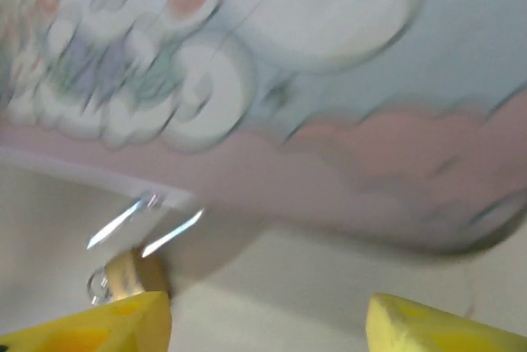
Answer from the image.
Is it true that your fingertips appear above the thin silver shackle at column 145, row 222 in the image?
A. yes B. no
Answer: B. no
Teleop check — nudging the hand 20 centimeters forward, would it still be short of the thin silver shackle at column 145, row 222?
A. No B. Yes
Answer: A. No
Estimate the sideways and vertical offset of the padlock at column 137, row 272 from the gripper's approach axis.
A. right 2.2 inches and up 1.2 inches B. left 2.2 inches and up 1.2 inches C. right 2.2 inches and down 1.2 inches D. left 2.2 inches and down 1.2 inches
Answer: D. left 2.2 inches and down 1.2 inches
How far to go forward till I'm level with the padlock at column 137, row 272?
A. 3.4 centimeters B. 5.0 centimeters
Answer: B. 5.0 centimeters
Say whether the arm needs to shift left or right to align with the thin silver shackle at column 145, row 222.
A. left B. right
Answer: A. left
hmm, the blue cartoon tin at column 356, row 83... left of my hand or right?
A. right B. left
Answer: A. right
